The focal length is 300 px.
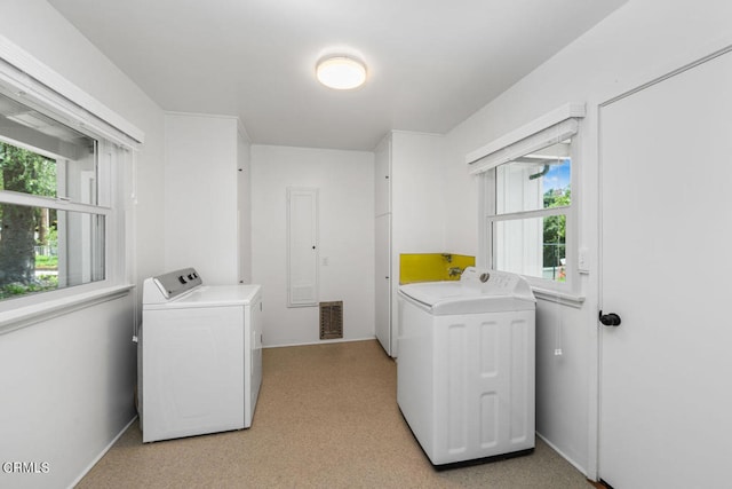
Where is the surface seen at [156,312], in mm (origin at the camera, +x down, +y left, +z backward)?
(430, 1338, -1893)

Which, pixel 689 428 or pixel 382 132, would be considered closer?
pixel 689 428

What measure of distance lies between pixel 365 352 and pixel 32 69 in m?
3.29

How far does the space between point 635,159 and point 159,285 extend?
2.74m

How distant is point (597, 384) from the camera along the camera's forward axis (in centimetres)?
160

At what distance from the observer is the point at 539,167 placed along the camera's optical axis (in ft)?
6.77

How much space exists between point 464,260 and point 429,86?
1557 millimetres

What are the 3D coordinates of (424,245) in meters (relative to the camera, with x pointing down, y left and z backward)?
(0.01, -0.65, -3.25)

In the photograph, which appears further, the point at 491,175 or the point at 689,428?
the point at 491,175

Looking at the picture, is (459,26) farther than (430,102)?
No

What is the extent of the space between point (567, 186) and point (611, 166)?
0.31 m

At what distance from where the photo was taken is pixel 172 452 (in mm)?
1832

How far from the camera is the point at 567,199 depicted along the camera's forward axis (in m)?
1.83

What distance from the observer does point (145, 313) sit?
6.19 ft

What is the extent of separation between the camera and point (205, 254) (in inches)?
108

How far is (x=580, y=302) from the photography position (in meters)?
1.68

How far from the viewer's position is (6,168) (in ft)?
4.26

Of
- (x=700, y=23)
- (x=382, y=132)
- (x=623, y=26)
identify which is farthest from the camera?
(x=382, y=132)

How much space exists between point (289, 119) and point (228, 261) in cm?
147

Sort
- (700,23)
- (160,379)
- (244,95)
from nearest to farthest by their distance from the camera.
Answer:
1. (700,23)
2. (160,379)
3. (244,95)

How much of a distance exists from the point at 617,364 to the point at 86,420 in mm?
2887

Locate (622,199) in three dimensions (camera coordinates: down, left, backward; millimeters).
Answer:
(-220, -1269, -1468)

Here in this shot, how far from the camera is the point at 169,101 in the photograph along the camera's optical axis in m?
2.47
